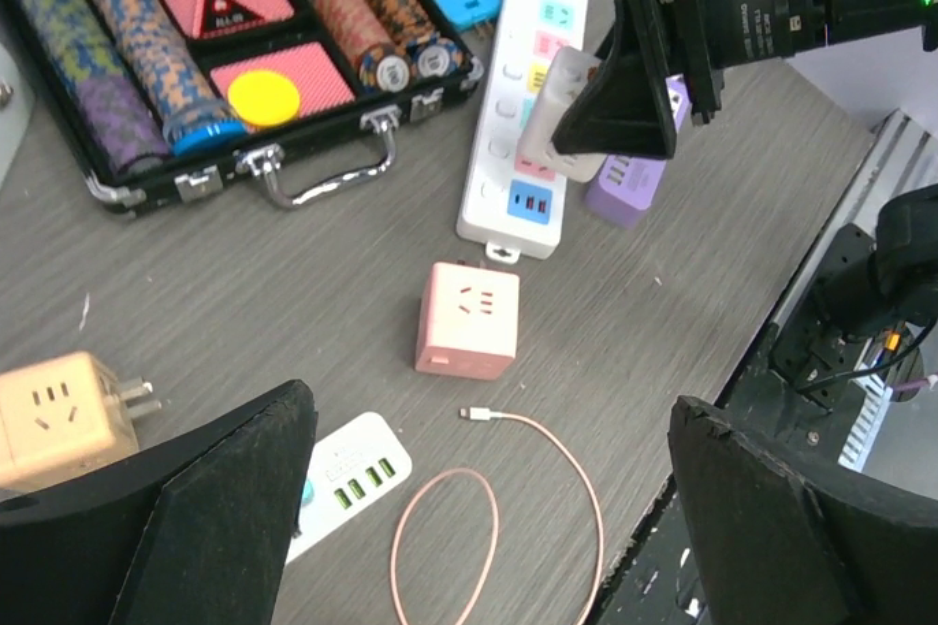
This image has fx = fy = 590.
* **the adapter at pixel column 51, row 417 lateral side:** Left.
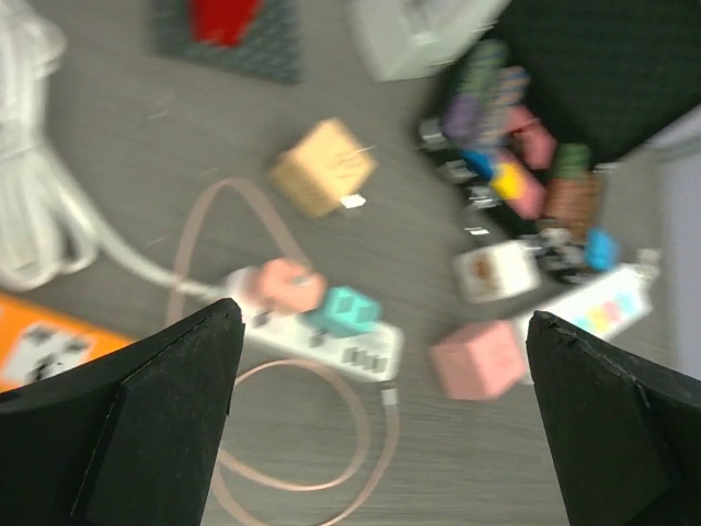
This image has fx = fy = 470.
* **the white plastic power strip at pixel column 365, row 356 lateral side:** Left.
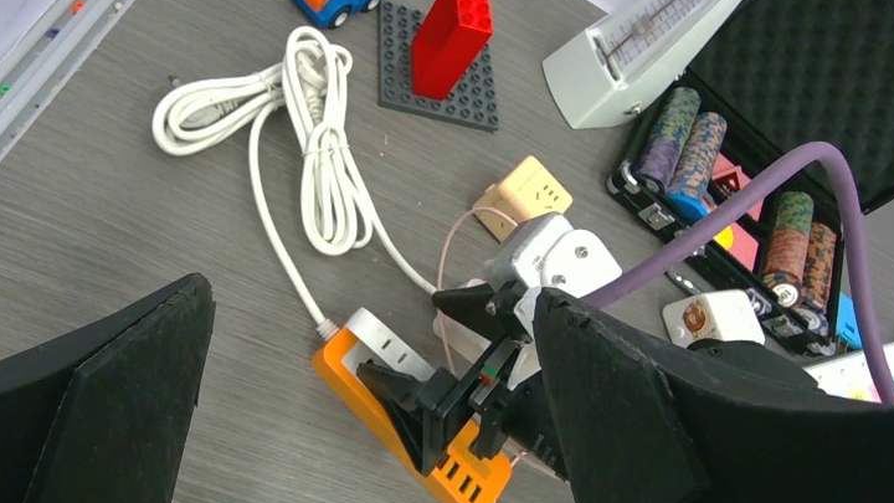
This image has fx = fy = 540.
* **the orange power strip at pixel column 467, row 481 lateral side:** Right.
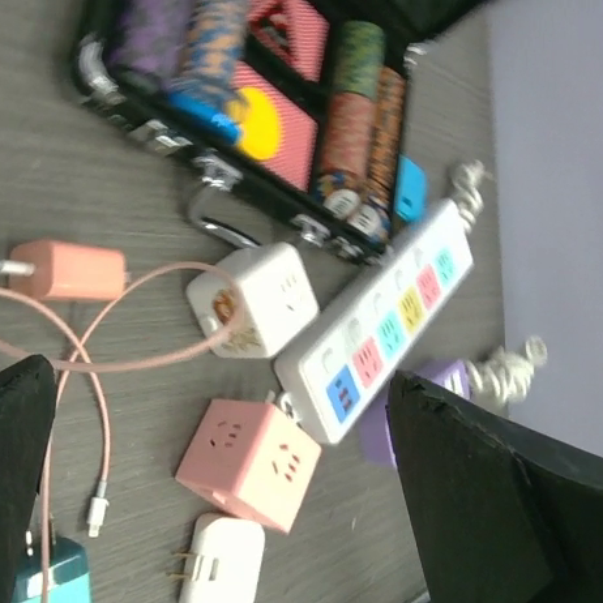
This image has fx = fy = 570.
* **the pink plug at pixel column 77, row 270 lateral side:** Left.
